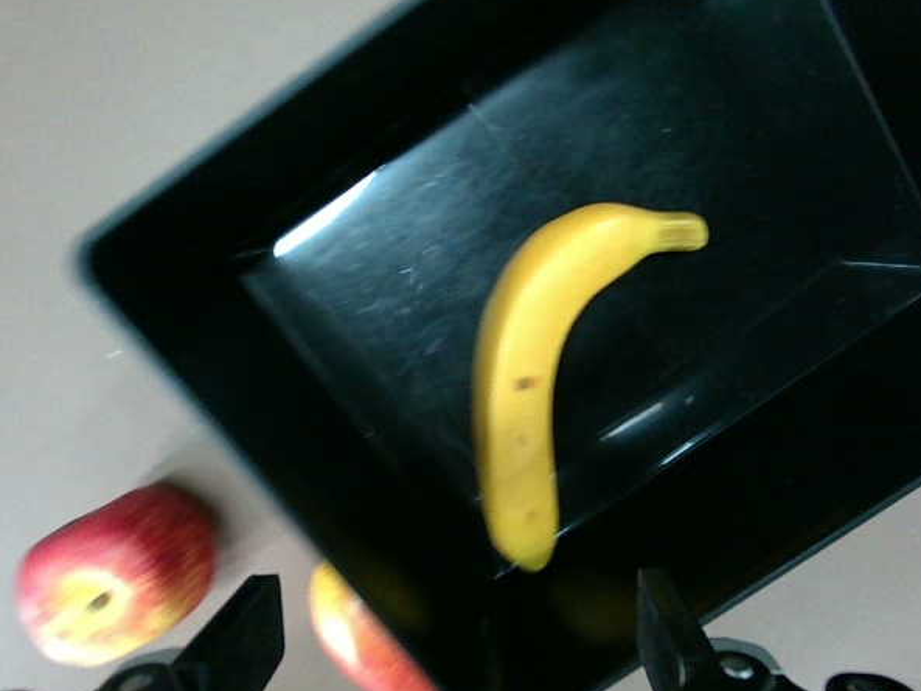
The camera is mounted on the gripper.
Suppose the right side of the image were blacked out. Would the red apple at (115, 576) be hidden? No
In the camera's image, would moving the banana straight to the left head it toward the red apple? Yes
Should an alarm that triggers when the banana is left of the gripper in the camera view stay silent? Yes
